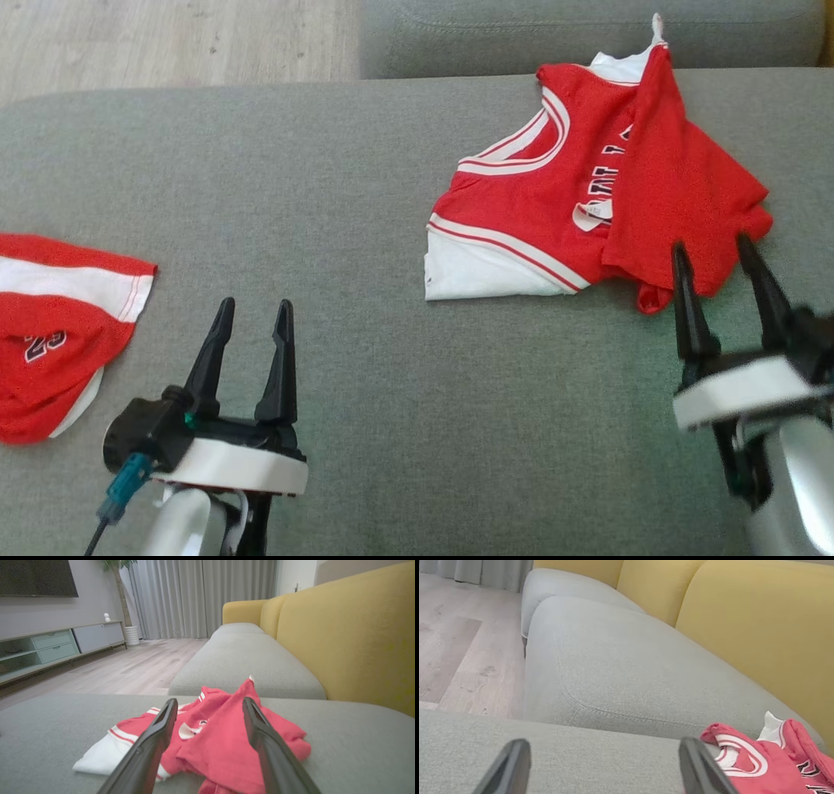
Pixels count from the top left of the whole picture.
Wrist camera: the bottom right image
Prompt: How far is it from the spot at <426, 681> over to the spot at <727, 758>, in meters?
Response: That's roughly 1.174 m.

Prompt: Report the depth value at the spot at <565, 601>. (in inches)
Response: The depth is 54.9 in.

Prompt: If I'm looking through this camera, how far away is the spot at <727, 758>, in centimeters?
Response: Estimated at 43.1 cm.

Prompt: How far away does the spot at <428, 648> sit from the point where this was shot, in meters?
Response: The depth is 1.573 m.

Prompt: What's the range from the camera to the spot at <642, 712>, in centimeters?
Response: About 62.2 cm.

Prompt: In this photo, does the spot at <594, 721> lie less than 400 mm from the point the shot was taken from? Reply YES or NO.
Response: NO

